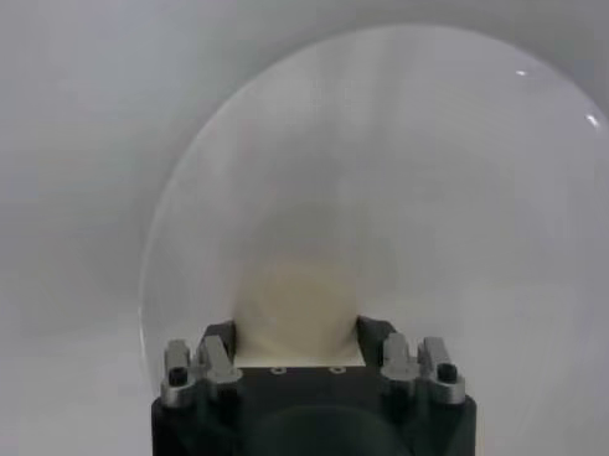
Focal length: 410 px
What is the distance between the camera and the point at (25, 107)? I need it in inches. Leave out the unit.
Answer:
8.8
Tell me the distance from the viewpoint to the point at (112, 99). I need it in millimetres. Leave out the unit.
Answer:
231
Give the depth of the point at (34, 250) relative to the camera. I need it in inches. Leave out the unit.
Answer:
9.0
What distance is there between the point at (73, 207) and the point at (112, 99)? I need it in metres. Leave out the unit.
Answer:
0.067
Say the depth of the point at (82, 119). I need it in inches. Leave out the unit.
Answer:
9.0
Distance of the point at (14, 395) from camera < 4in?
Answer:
No
